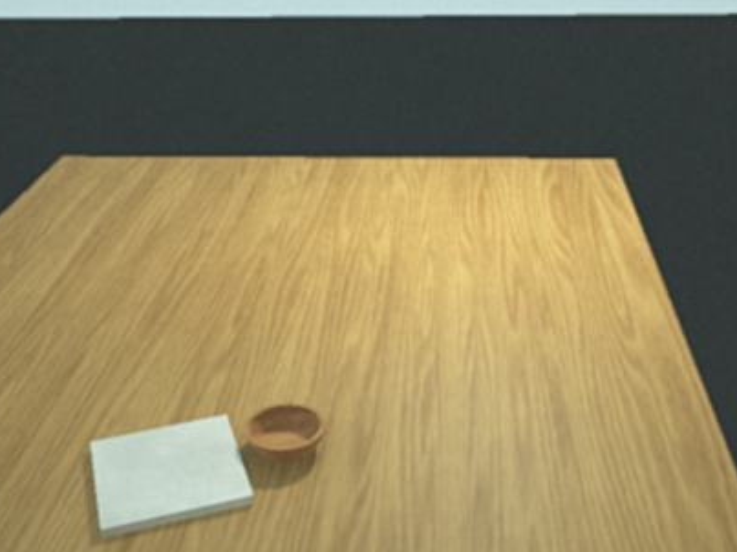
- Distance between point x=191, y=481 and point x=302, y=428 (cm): 10 centimetres
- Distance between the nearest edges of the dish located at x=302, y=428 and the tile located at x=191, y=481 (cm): 1 centimetre
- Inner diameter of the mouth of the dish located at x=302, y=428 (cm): 6 centimetres
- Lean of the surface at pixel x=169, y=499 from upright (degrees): 90°
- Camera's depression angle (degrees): 27°
